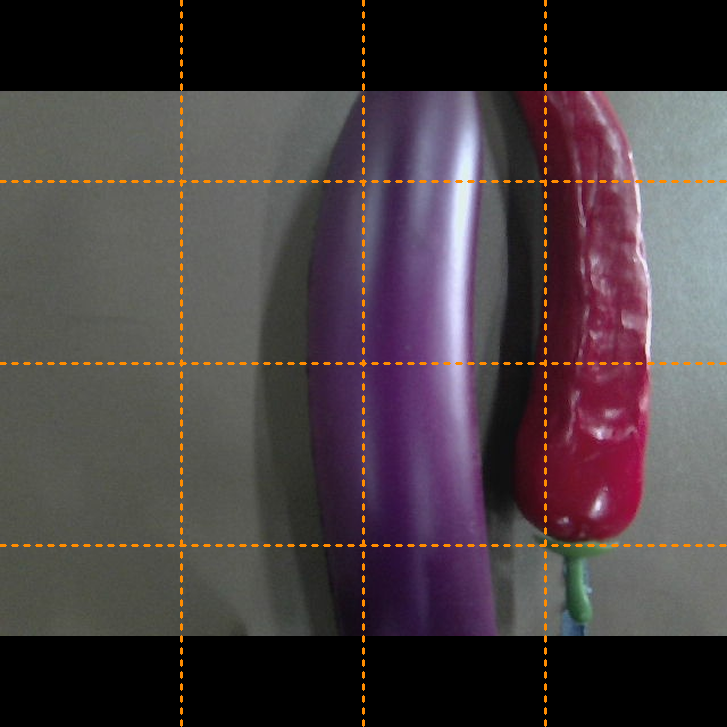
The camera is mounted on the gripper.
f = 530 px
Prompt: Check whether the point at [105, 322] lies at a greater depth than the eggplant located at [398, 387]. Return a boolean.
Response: true

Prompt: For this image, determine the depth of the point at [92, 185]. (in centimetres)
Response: 14.7 cm

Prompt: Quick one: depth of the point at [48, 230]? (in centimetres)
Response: 14.4 cm

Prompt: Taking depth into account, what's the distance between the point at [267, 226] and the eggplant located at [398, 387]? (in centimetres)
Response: 6.8 cm

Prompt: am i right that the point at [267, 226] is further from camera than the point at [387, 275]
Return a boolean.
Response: true

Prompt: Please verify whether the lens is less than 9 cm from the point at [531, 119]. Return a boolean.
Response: false

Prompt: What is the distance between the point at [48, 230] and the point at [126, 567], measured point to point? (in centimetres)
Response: 9.4 cm

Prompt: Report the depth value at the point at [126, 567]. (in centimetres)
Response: 14.3 cm

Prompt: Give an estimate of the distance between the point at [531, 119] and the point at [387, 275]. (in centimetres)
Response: 8.3 cm

